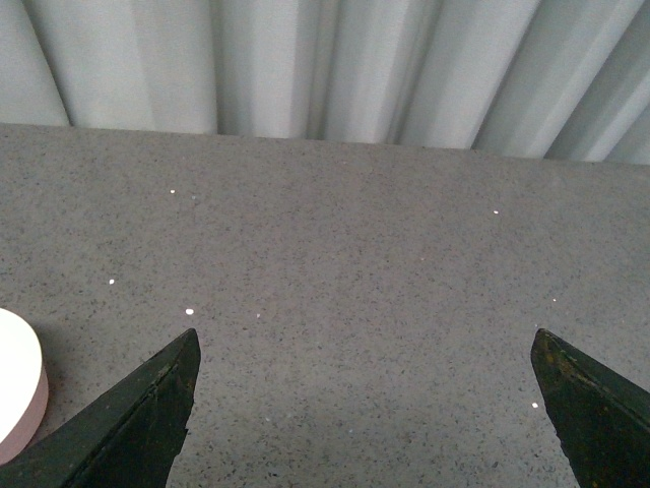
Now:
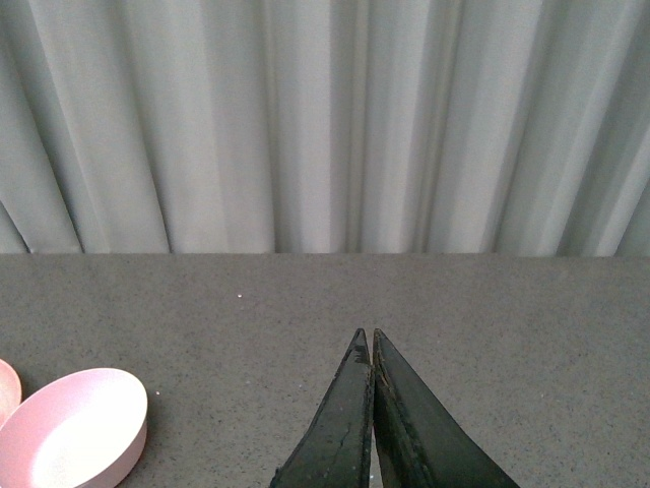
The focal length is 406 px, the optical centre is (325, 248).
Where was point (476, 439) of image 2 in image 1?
[468, 380]
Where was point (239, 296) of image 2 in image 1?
[171, 192]
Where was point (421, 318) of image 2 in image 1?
[403, 229]
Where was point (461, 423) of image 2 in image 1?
[451, 360]
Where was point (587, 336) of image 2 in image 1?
[579, 254]
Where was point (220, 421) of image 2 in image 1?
hidden
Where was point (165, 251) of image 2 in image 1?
[62, 123]
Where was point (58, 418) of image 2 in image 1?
out of view
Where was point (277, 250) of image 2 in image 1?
[221, 131]
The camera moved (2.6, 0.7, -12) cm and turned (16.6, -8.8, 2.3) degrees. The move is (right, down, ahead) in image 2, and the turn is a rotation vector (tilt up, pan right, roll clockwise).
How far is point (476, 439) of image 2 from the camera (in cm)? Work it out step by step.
In image 1: (468, 380)
Lens distortion: small
Corrected for the turn = (468, 380) rotated by (-16.6, 8.8, -2.3) degrees = (583, 537)
Parallax in x = 583 − 476 = 107 px
Pixels from centre = 583 − 325 = 258 px
Depth = (focal length × move right − pixels from centre × move ahead) ÷ parallax = (406 × 2.6 − 258 × (-12)) ÷ 107 = (1055.6 − (-3096)) ÷ 107 = 4151.6 ÷ 107 = 38.8 cm
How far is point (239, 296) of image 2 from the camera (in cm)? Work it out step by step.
In image 1: (171, 192)
Lens distortion: small
Corrected for the turn = (171, 192) rotated by (-16.6, 8.8, -2.3) degrees = (239, 315)
Parallax in y = 315 − 296 = 19 px
Pixels from centre = 315 − 248 = 67 px
Depth = (focal length × move down − pixels from centre × move ahead) ÷ parallax = (406 × 0.7 − 67 × (-12)) ÷ 19 = (284.2 − (-804)) ÷ 19 = 1088.2 ÷ 19 = 57.3 cm
